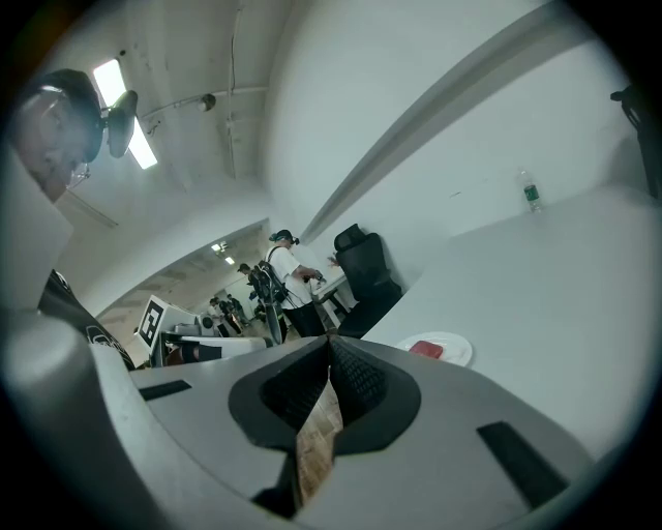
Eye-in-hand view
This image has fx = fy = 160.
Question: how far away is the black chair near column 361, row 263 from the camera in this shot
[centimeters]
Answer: Maybe 139.4cm.

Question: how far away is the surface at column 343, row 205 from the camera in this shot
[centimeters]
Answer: The depth is 145.0cm.

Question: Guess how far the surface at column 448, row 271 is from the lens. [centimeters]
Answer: That's 52.2cm.

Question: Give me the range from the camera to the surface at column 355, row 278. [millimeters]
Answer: I'd say 1465mm.

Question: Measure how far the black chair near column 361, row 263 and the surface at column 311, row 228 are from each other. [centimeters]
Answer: Somewhere around 95.4cm.

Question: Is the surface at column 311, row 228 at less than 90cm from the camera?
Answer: no

